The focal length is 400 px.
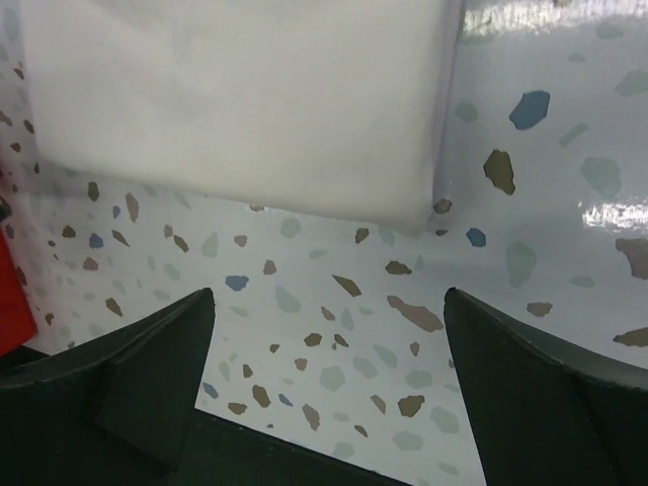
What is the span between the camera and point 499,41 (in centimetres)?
15.0

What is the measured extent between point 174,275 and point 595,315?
24.9cm

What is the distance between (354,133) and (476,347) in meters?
0.108

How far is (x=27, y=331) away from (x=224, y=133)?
1.122ft

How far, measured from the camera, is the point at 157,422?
0.099 m

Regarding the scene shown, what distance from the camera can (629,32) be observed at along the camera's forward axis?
0.134 meters

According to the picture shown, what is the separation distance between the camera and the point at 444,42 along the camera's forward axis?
0.156 metres

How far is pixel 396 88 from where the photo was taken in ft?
0.553

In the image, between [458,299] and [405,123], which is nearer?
[458,299]

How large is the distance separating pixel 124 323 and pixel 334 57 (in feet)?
0.896

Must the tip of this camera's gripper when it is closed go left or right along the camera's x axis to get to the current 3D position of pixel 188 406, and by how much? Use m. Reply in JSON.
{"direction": "left", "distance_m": 0.042}

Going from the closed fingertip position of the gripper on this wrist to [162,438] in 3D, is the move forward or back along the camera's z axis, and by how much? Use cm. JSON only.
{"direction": "back", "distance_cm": 4.7}

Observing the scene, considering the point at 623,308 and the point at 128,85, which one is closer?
the point at 623,308

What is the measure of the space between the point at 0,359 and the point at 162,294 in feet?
0.915

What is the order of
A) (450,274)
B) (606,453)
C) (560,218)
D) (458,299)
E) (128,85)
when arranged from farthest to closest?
1. (128,85)
2. (450,274)
3. (560,218)
4. (458,299)
5. (606,453)

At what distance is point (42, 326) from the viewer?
1.287 feet

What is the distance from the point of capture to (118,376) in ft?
0.267

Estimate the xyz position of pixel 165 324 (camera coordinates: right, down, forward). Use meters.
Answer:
(-0.044, 0.020, 0.105)

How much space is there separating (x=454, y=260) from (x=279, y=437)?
7.55 inches

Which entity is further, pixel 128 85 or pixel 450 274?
pixel 128 85

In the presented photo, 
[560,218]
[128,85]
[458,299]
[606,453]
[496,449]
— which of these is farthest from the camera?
[128,85]

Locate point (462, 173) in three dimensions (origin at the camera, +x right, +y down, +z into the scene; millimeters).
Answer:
(56, -33, 173)

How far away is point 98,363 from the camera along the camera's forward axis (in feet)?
0.255

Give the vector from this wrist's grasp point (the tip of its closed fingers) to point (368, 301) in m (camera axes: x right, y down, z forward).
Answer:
(0.021, 0.010, 0.068)

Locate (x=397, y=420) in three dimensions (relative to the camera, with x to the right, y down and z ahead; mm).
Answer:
(39, 102, 237)

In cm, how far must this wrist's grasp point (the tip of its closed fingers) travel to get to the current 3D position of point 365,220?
4.8

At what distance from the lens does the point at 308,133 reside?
0.609 ft
